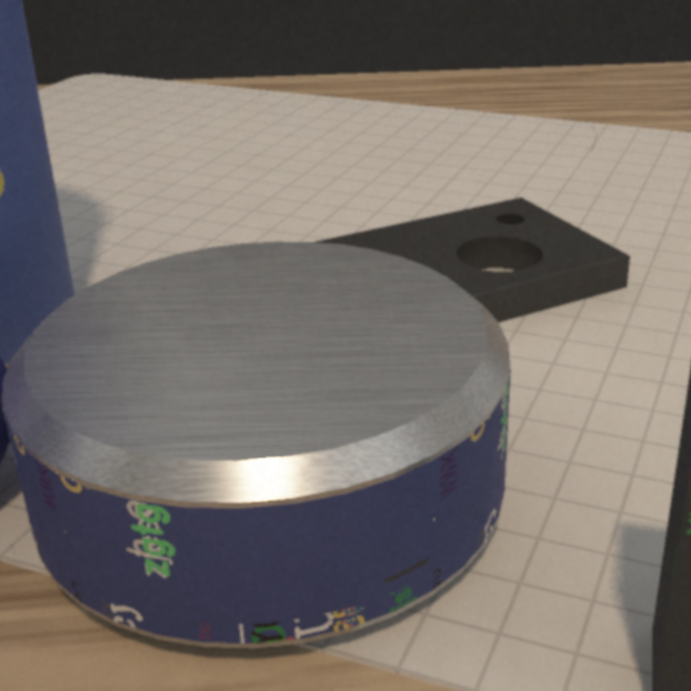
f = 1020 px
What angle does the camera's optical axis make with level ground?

about 29°

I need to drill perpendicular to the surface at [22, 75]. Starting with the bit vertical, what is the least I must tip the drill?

about 90°

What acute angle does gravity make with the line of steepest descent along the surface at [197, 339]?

about 90°

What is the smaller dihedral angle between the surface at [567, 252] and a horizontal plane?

about 0°

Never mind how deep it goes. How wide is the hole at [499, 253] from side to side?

about 2.2 cm

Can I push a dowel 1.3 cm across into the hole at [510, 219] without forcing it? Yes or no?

no

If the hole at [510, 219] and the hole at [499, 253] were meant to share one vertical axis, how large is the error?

about 2.4 cm

